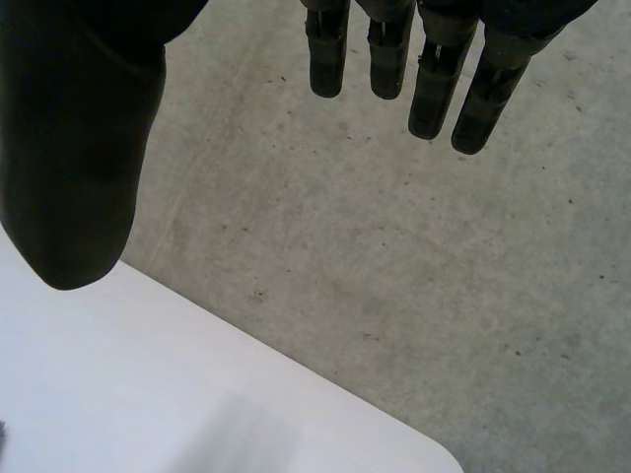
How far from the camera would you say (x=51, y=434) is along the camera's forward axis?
0.345 meters

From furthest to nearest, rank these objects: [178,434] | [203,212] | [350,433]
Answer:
[203,212], [350,433], [178,434]

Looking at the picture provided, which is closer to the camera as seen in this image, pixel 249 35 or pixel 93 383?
pixel 93 383

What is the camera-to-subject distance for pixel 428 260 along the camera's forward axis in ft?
2.127

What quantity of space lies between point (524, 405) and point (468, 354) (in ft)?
0.419

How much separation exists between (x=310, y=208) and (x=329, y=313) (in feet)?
0.617

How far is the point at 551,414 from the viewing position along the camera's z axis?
25.51 inches

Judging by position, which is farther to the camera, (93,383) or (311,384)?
(311,384)

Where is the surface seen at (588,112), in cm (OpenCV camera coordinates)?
(42.1, -18.4, 58.6)

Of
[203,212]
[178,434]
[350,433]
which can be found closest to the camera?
[178,434]

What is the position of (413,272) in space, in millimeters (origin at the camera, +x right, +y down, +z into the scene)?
(171, 66, 654)

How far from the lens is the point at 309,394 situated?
2.019 ft

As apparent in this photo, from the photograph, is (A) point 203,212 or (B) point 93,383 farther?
(A) point 203,212

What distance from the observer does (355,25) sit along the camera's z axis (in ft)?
2.038

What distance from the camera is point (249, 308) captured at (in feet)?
2.303

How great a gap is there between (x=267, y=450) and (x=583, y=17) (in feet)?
2.451

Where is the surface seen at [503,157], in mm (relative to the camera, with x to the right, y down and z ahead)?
(303, -121, 612)

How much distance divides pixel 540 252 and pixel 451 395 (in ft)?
0.936

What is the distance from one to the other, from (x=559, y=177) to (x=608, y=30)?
0.222 metres

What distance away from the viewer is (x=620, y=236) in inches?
23.60

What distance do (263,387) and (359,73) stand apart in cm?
51.4

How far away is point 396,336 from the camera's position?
2.203 ft

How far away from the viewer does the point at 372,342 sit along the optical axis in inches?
26.72
